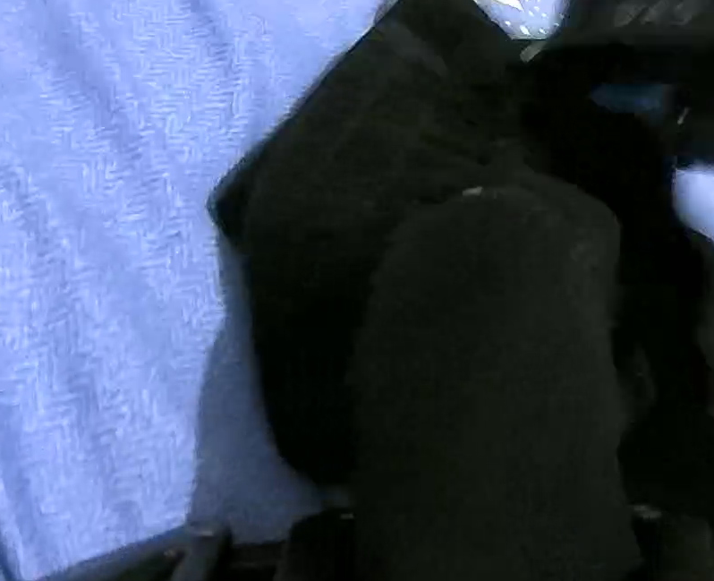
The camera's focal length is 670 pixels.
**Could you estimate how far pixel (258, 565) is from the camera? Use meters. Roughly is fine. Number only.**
0.09

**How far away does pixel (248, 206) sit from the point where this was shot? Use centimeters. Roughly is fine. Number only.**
15

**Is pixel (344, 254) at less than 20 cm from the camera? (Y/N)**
Y

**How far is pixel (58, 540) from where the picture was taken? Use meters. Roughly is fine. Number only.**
0.10

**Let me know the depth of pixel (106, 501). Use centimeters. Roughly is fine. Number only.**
11

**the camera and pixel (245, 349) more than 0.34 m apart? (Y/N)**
N

